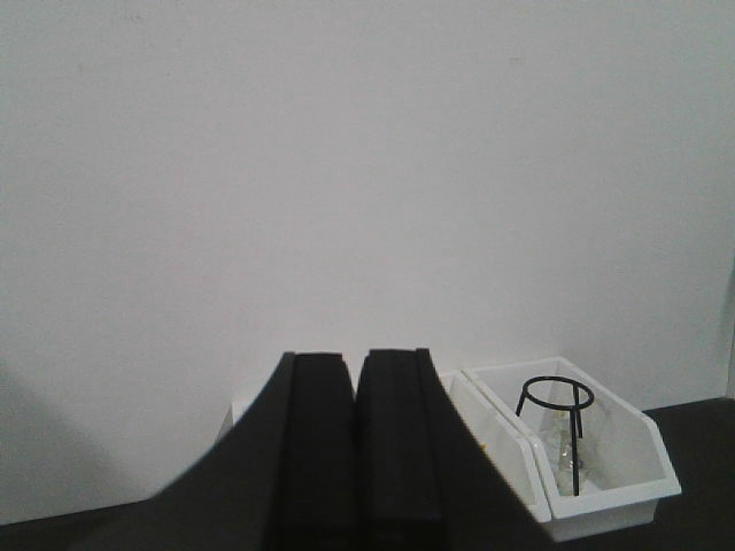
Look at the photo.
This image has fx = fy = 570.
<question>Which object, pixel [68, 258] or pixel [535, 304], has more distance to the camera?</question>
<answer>Pixel [535, 304], it's more distant.</answer>
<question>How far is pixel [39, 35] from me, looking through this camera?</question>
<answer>Close to 59.6 centimetres.</answer>
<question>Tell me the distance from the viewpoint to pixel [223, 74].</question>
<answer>64.4 centimetres or so.</answer>
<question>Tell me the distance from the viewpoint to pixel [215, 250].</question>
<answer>Approximately 68.0 centimetres.</answer>
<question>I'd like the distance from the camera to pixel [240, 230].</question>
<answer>Maybe 68.2 centimetres.</answer>
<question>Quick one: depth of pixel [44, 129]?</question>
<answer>That's 61.3 centimetres.</answer>
